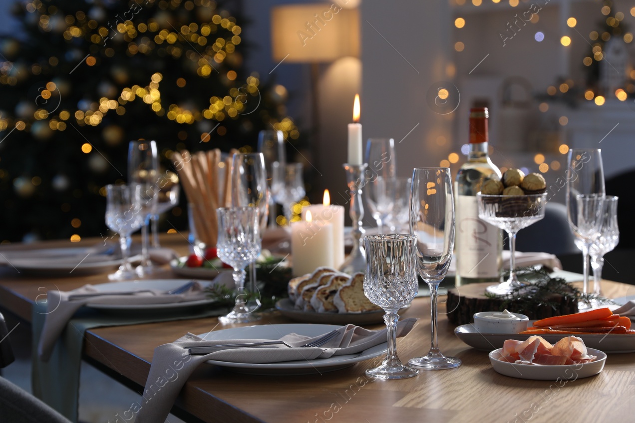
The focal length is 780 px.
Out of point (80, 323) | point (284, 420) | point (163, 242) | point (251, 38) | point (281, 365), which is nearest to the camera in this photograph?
point (284, 420)

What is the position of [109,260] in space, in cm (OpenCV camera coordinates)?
(-49, 11, 186)

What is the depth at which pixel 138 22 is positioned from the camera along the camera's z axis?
13.6 ft

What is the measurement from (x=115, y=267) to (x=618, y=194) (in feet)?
9.47

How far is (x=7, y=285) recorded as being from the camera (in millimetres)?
1650

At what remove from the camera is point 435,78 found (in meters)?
4.36

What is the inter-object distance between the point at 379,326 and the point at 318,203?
12.3 ft

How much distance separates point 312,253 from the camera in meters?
1.49

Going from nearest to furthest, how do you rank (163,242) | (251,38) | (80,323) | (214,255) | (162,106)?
(80,323) → (214,255) → (163,242) → (162,106) → (251,38)

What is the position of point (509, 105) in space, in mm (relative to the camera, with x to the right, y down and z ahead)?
(1065, -591, 4289)

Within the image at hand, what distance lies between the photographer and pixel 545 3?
388 cm

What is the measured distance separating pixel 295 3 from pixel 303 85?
566 millimetres

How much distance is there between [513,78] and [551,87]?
0.42 metres

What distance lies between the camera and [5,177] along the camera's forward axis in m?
4.05

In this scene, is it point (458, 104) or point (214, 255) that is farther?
point (458, 104)

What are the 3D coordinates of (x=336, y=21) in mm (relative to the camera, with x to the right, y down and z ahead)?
(116, -1146, 4675)

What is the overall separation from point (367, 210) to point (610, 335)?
0.70 meters

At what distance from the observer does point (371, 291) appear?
0.96 m

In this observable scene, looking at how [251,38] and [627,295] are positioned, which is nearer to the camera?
[627,295]

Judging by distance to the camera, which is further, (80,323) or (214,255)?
(214,255)

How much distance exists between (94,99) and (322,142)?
177 centimetres

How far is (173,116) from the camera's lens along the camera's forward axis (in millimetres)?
4144

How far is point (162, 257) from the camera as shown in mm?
1888
